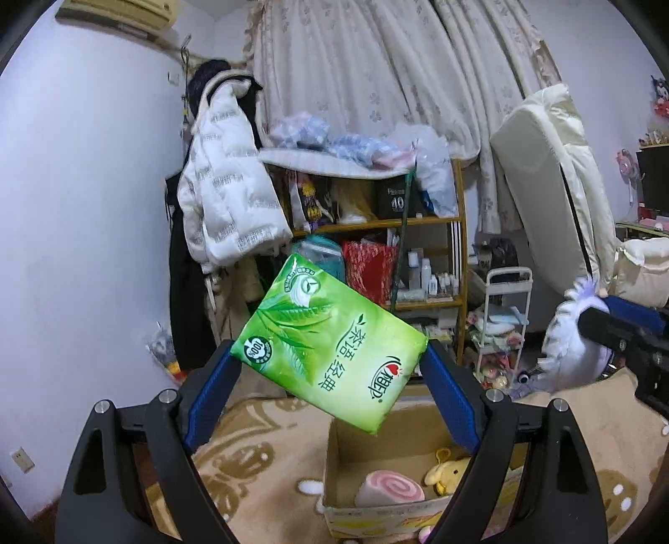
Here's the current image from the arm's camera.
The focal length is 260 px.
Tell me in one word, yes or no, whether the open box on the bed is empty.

No

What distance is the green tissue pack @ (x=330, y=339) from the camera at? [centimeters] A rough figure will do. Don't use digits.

Ten centimetres

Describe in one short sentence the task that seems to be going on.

The gripper is holding a green pack above an open box on the bed, likely placing it in or taking it out.

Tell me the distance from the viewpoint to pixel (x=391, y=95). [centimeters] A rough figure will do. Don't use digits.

One hundred four centimetres

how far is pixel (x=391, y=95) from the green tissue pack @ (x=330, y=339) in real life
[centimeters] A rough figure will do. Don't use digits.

One hundred thirty-four centimetres

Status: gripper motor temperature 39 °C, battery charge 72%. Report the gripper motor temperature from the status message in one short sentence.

The gripper motor temperature is 39 °C.

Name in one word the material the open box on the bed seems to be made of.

Cardboard

